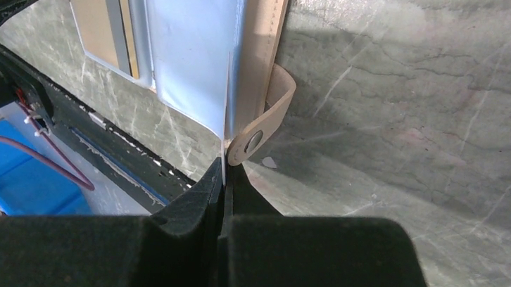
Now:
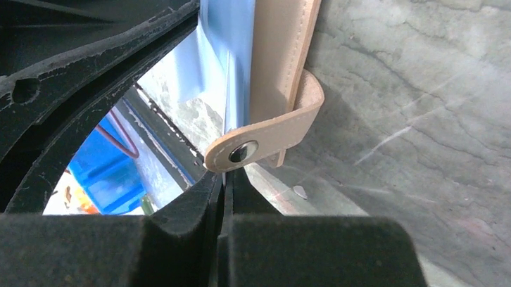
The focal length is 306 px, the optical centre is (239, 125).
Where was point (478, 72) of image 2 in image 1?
[389, 7]
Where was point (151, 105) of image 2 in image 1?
[106, 126]
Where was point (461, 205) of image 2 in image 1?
[398, 121]
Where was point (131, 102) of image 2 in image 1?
[81, 130]
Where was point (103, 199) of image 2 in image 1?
hidden
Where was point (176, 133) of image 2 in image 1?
[136, 147]
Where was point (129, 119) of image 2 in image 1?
[79, 150]
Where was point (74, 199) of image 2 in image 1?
hidden
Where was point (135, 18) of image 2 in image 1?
moved
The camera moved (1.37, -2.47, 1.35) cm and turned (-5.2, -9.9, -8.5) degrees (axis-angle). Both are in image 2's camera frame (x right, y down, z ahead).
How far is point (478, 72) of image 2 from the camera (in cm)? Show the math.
Same point in image 1: (389, 7)
Lens distortion: small
With the camera's turn undone = (389, 7) rotated by (5.2, 9.9, 8.5) degrees = (491, -10)
Parallax in y = -10 - 72 = -82 px
Pixels from centre = -10 - 125 = -135 px
Depth = (focal length * move down - pixels from centre * move ahead) / parallax = (306 * (-2.47) - (-135) * 1.35) / (-82) = (-755.82 - (-182.25)) / (-82) = -573.57 / (-82) = 7.0 cm
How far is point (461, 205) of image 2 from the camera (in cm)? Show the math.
Same point in image 1: (398, 121)
Lens distortion: small
With the camera's turn undone = (398, 121) rotated by (5.2, 9.9, 8.5) degrees = (474, 122)
Parallax in y = 122 - 205 = -83 px
Pixels from centre = 122 - 125 = -3 px
Depth = (focal length * move down - pixels from centre * move ahead) / parallax = (306 * (-2.47) - (-3) * 1.35) / (-83) = (-755.82 - (-4.05)) / (-83) = -751.77 / (-83) = 9.1 cm
